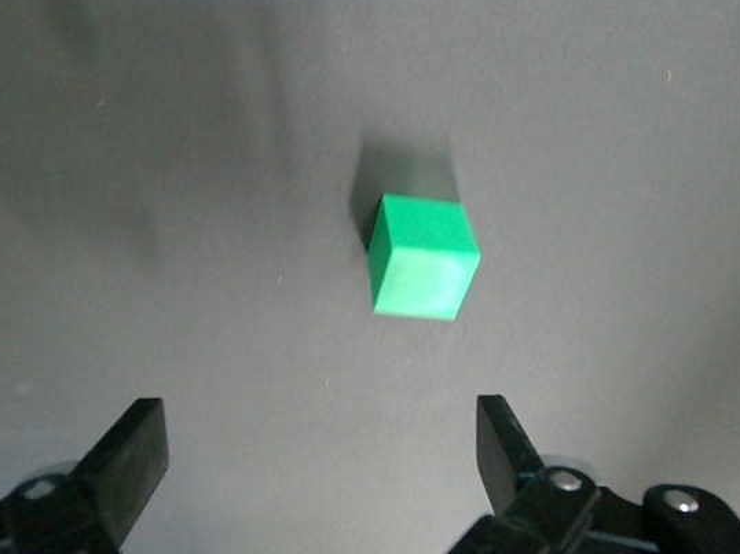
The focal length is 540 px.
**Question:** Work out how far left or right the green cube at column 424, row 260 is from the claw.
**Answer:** Probably 0.04 m to the right.

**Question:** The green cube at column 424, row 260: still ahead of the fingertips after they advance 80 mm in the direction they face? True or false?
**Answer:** false

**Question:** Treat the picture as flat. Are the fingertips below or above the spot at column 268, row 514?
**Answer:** The fingertips appear above the spot at column 268, row 514 in the picture.

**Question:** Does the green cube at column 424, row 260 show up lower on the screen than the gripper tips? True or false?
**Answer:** False.

